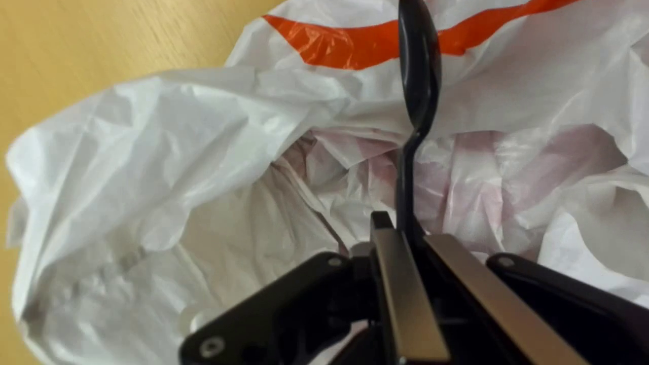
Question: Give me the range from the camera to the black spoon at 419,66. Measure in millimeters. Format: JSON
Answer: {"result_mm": 133}

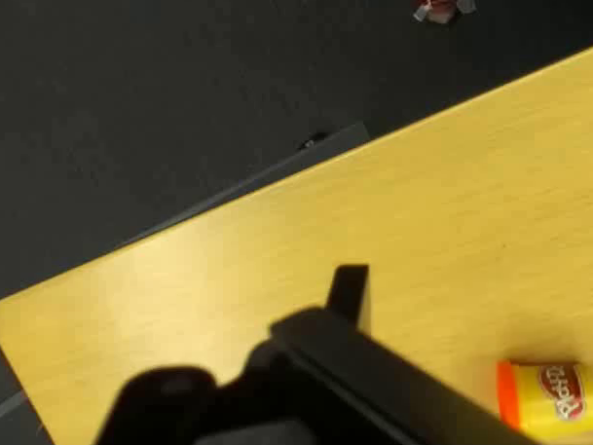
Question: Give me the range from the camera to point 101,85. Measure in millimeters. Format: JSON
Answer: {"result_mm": 1387}

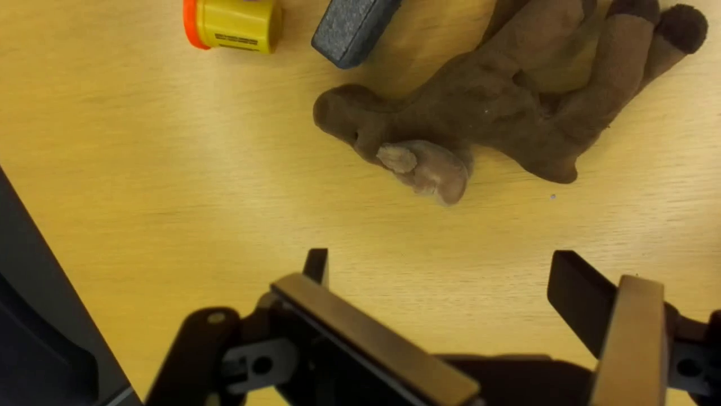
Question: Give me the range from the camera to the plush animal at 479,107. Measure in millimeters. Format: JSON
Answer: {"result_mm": 249}

